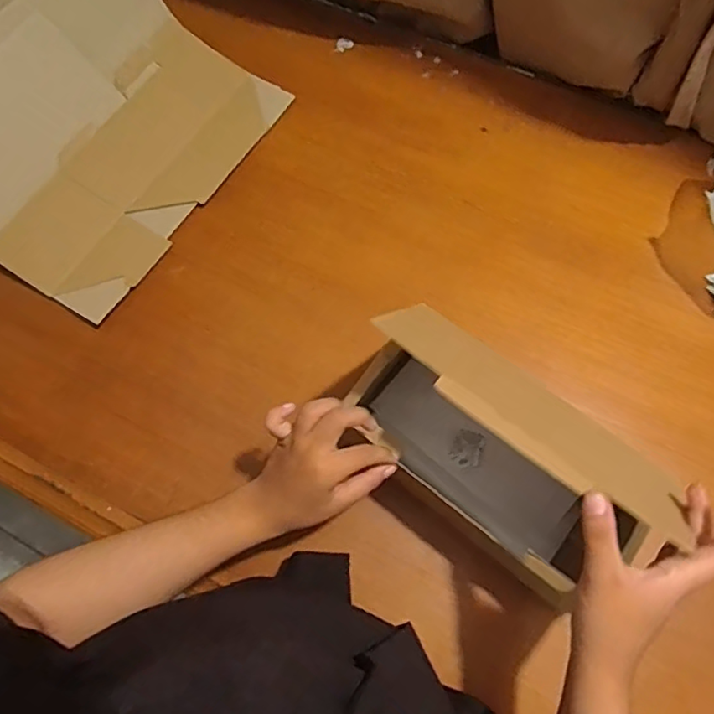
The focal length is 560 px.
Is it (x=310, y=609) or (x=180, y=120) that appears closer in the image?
(x=310, y=609)

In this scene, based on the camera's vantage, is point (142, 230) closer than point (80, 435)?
No

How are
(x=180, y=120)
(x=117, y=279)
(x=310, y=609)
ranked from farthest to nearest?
(x=180, y=120)
(x=117, y=279)
(x=310, y=609)

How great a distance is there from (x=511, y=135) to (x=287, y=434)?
51.8cm

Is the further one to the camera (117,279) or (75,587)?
(117,279)

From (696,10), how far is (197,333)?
62.3 centimetres

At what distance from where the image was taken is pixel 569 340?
643 mm

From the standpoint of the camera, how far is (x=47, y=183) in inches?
27.16

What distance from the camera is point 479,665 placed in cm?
59.3

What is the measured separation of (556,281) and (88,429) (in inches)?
21.93

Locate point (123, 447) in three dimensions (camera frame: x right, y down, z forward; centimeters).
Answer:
(-24.7, 9.6, 59.6)

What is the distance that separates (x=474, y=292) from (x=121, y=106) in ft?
1.695

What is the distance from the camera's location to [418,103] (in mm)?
751

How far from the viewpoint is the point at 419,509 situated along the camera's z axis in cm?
61.5

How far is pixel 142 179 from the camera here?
70.0 centimetres

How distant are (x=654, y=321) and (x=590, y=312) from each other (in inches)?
2.73

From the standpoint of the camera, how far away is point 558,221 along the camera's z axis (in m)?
0.687

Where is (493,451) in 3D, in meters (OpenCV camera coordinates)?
(0.144, 0.098, 0.591)

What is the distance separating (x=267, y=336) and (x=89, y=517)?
266 millimetres

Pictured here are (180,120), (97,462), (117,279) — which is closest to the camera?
(97,462)

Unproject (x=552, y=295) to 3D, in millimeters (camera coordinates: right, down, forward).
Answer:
(233, -74, 661)

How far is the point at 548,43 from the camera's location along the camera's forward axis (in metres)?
0.717

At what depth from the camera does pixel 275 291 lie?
67.1cm
